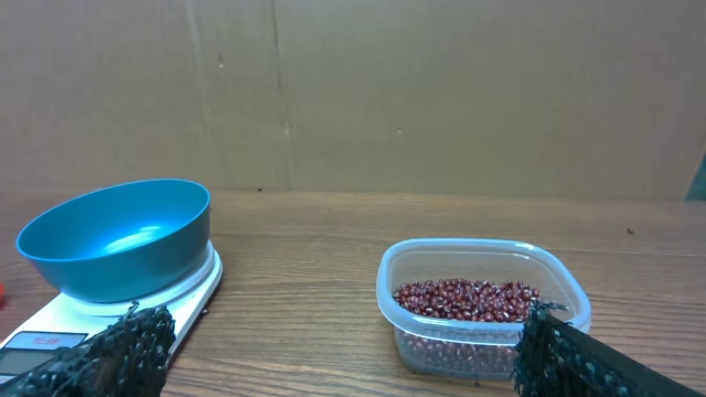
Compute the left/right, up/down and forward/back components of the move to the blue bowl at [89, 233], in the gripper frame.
Left: 29.1 cm / down: 13.0 cm / forward: 26.9 cm.
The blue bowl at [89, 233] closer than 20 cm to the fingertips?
No.
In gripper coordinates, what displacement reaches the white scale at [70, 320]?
Left: 26.4 cm / down: 17.2 cm / forward: 18.1 cm.
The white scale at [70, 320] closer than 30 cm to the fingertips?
No.
